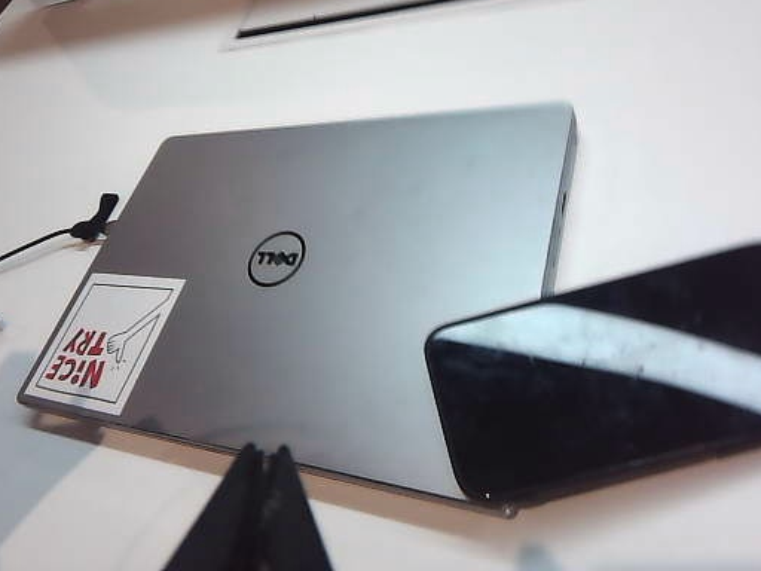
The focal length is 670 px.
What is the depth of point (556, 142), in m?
0.38
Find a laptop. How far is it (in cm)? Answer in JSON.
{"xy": [269, 284], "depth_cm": 40.2}
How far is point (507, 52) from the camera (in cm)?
46.8
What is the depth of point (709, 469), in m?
0.27
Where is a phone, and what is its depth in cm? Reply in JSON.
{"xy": [577, 391], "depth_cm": 27.9}
